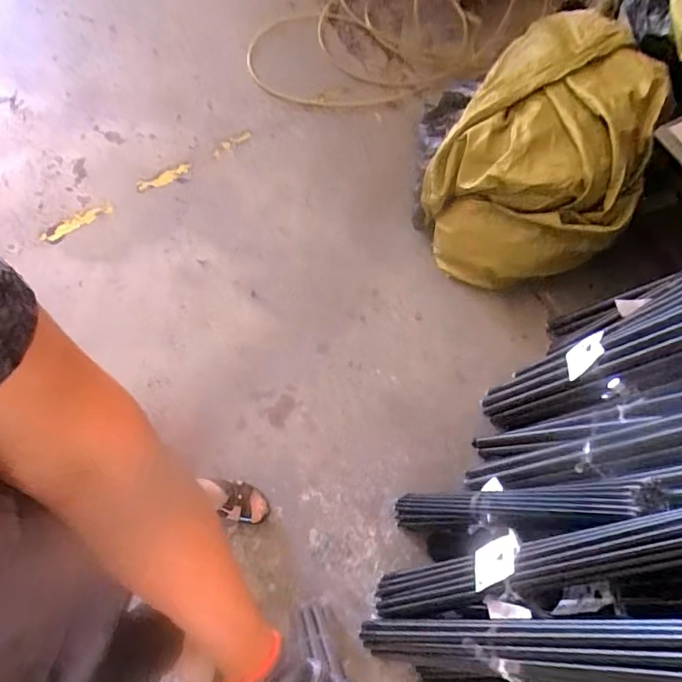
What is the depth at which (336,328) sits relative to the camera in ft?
4.381

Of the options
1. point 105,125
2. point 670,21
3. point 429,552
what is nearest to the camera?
point 429,552

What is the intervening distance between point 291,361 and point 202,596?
3.176 ft

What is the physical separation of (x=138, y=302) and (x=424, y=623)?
1.029 metres

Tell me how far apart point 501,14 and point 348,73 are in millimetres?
896

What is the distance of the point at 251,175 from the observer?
4.975ft

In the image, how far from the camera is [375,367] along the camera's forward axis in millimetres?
1316

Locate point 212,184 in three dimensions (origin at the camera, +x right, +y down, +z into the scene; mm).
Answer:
(-371, -449, 1458)

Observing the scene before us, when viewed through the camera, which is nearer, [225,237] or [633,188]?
[633,188]

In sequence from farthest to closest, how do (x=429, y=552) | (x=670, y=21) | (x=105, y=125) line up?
(x=105, y=125) > (x=670, y=21) > (x=429, y=552)

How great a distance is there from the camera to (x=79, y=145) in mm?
1459

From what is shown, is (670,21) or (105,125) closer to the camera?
(670,21)

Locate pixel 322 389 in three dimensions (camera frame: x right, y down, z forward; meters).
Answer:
(-0.048, 0.123, 1.292)

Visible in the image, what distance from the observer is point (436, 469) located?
122.4 cm

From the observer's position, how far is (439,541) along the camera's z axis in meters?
1.142

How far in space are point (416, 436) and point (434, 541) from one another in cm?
24.8

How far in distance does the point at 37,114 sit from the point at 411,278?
1.197 meters

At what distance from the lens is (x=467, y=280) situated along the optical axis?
4.522 feet

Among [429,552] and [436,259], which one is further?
[436,259]

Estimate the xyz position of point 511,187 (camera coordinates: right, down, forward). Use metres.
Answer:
(0.383, -0.346, 1.160)

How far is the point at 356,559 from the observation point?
3.832 ft

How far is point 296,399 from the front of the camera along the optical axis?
4.207 feet

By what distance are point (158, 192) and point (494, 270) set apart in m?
0.962
